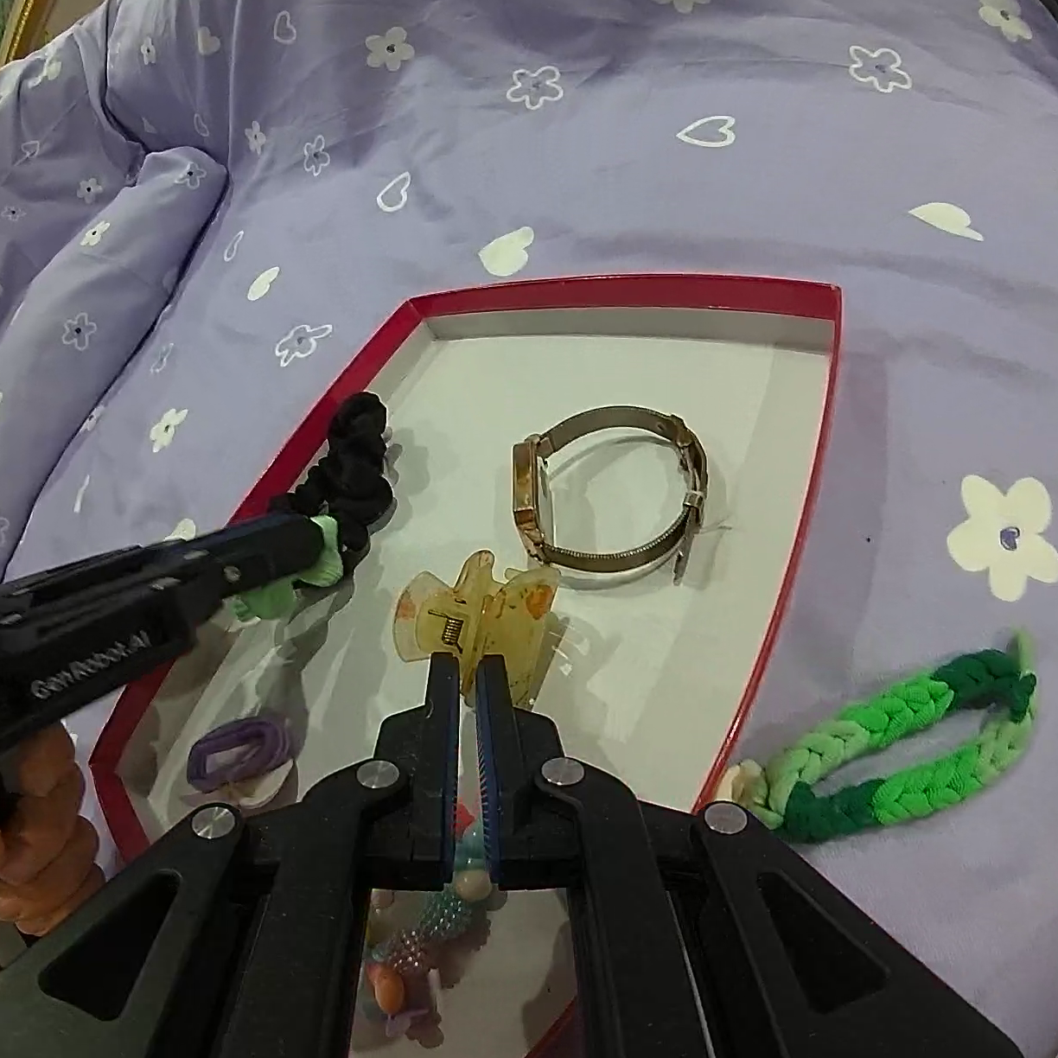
Could you estimate how far the black scrunchie seen at x=350, y=486 is from the camera? Roughly is fine. Answer in a sentence. It's about 21 cm away.
Estimate the camera's range to the purple scrunchie seen at x=264, y=739. Roughly is fine. Tell me briefly. Maybe 17 cm.
check: width of the rose-gold watch seen at x=527, y=458 < 9.3 cm? Yep.
Between the purple scrunchie seen at x=264, y=739 and the black scrunchie seen at x=350, y=486, how far is it? Roughly is fine. Tell me briefly. About 10 cm.
